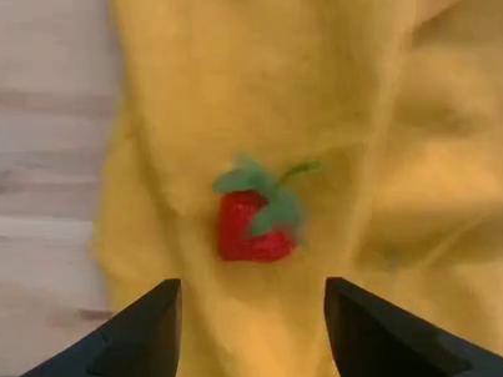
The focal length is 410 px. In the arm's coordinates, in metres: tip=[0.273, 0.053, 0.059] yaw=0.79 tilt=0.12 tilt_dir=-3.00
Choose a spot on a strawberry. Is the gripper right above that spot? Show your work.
Strawberry: pixel (255, 226)
Spot straight below the gripper: (259, 252)
Offset right in the image ≈ -0.002 m
Offset up in the image ≈ 0.009 m
Image right, in the arm's axes = (cos(yaw), sin(yaw)) = (cos(0.79), sin(0.79)) = (0.704, 0.710)
Image up, in the arm's axes = (-sin(yaw), cos(yaw)) = (-0.710, 0.704)
Move = offset right × image right + offset up × image up = -0.002 × (0.704, 0.710) + 0.009 × (-0.710, 0.704) = (-0.008, 0.005) m
Target = tip + move = (0.273, 0.053) + (-0.008, 0.005) = (0.265, 0.058) m
Length of the move = √((-0.008)² + 0.005²) = 0.009 m
Lined up (within 0.02 m)? 0.009 < 0.02, so yes
